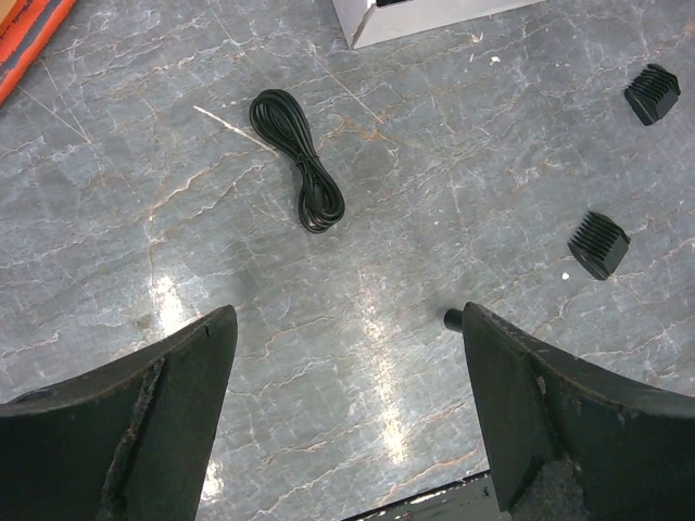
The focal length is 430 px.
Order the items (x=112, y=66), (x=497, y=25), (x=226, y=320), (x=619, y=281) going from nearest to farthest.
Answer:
1. (x=226, y=320)
2. (x=112, y=66)
3. (x=497, y=25)
4. (x=619, y=281)

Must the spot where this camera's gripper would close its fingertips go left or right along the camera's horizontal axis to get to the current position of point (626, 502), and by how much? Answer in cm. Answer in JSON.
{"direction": "right", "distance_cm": 4.2}

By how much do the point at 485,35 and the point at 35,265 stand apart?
1.295ft

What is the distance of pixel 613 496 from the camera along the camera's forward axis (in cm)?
6.5

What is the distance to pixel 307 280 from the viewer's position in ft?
1.08

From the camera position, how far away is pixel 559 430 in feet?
0.26

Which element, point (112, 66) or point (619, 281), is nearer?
point (112, 66)

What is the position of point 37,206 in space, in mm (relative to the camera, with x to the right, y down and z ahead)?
(-213, -37, 283)

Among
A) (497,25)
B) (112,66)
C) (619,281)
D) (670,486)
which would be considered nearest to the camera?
(670,486)

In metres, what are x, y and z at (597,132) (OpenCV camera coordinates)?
(0.229, -0.122, 0.397)

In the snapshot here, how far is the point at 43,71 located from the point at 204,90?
103mm

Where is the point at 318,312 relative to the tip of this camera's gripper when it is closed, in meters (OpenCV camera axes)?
(-0.026, 0.020, 0.181)

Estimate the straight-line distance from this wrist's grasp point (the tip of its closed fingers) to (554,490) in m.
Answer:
0.08

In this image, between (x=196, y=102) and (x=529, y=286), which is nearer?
(x=196, y=102)

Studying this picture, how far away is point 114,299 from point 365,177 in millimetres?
204

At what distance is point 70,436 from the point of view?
2.52 inches

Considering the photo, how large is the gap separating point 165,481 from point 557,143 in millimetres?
402

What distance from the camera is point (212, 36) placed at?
312 mm

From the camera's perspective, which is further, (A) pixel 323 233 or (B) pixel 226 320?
(A) pixel 323 233

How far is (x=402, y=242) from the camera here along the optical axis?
348mm

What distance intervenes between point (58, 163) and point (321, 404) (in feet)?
0.83

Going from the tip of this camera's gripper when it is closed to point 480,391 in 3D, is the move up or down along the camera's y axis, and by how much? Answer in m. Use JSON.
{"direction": "down", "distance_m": 0.021}

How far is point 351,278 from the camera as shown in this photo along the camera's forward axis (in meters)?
0.34

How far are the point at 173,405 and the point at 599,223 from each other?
0.40 metres

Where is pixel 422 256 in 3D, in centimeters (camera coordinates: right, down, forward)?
(5.7, -0.4, 35.2)

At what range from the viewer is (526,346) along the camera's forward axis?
10.9 centimetres

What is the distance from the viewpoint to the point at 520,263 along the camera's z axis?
1.231ft
